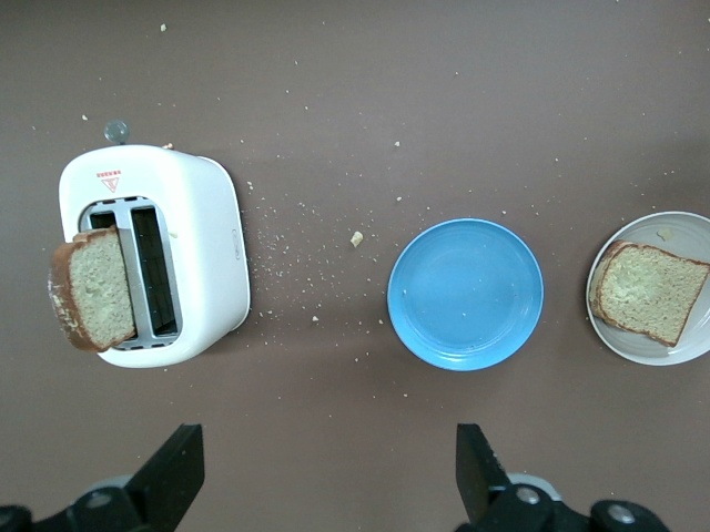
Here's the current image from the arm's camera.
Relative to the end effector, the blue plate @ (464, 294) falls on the right.
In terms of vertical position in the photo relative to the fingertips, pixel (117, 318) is further up.
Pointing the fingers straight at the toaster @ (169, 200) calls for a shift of 17.0 cm left and 10.8 cm up.
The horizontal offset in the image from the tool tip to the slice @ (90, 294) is 22.4 cm left.
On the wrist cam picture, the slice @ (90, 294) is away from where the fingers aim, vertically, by 2.4 cm up.
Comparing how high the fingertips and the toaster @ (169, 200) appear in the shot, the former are lower.
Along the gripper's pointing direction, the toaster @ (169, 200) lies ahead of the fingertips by 25.2 cm.
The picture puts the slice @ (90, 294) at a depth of 37.1 cm.
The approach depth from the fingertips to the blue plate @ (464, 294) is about 40.1 cm.
